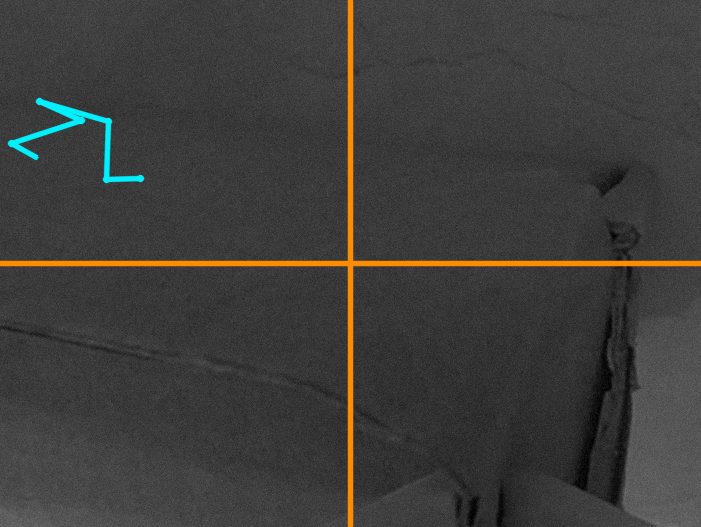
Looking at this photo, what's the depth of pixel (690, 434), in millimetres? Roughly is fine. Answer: 248
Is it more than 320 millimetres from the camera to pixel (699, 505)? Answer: no
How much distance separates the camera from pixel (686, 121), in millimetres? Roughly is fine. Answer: 236
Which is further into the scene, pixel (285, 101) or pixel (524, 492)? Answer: pixel (285, 101)
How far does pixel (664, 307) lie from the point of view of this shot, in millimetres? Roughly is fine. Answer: 246
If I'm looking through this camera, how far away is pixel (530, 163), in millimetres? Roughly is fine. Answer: 249
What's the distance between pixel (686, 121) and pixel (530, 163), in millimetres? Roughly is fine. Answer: 46
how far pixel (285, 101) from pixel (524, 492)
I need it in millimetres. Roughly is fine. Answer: 210
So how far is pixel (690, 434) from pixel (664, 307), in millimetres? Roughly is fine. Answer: 38
